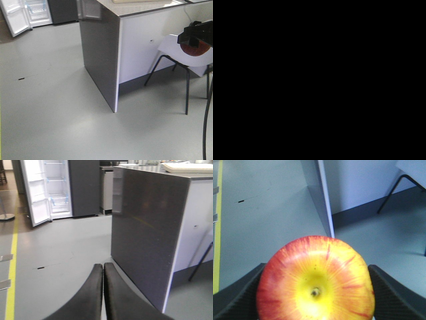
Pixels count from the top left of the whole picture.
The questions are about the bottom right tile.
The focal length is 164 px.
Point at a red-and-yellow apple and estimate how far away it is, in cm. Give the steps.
Position in the image: (316, 283)
Endpoints: (260, 277), (370, 277)
Size in pixels = 370 − 260 = 110 px
Real size ≈ 6.9 cm
Depth = focal length × real size / size in pixels = 164 × 6.9 / 110 = 10.3 cm
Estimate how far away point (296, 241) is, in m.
0.111
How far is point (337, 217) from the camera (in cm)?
151.2
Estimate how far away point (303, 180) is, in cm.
177.3
